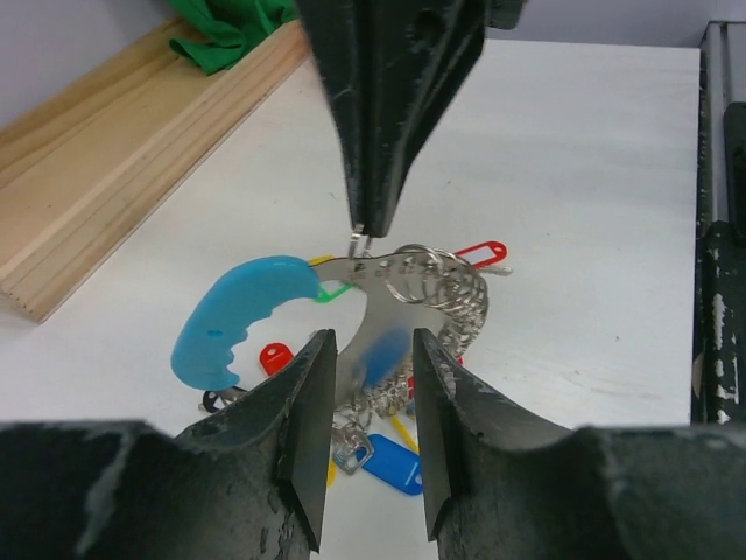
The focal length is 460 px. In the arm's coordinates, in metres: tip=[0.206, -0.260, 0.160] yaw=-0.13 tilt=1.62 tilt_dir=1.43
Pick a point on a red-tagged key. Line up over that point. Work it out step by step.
Red-tagged key: pixel (275, 356)
Going straight down, the gripper lands at: (417, 488)
Error right in the image: about -0.095 m
Error up in the image: about 0.094 m
Image right, in the arm's axes = (cos(yaw), sin(yaw)) = (cos(-0.13), sin(-0.13)) = (0.992, -0.130)
Image up, in the arm's axes = (-sin(yaw), cos(yaw)) = (0.130, 0.992)
Move = error right * image right + error up * image up = -0.095 * (0.992, -0.130) + 0.094 * (0.130, 0.992) = (-0.082, 0.106) m
Target = tip + move = (0.206, -0.260) + (-0.082, 0.106) = (0.124, -0.154) m
Length of the move = sqrt((-0.082)^2 + 0.106^2) = 0.134 m
Lined up to begin with (within 0.02 m)? 0.134 >= 0.02, so no
